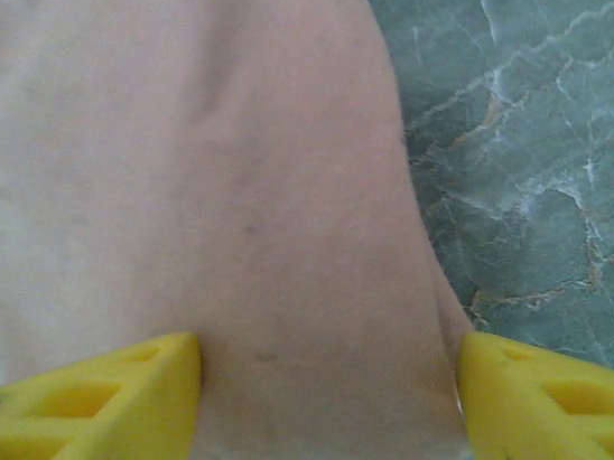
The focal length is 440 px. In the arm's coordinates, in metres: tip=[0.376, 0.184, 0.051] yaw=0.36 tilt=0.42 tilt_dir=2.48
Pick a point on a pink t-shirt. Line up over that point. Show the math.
Pink t-shirt: pixel (188, 147)
Spot straight below the gripper: (335, 339)
Error right in the picture: about -0.036 m
Error up in the picture: about 0.044 m
Picture right, in the arm's axes = (cos(yaw), sin(yaw)) = (cos(0.36), sin(0.36)) = (0.936, 0.352)
Picture up, in the arm's axes = (-sin(yaw), cos(yaw)) = (-0.352, 0.936)
Move = error right * picture right + error up * picture up = -0.036 * (0.936, 0.352) + 0.044 * (-0.352, 0.936) = (-0.049, 0.029) m
Target = tip + move = (0.376, 0.184) + (-0.049, 0.029) = (0.327, 0.213) m
Length of the move = sqrt((-0.049)^2 + 0.029^2) = 0.057 m
Lined up already (within 0.02 m)? 0.057 >= 0.02, so no
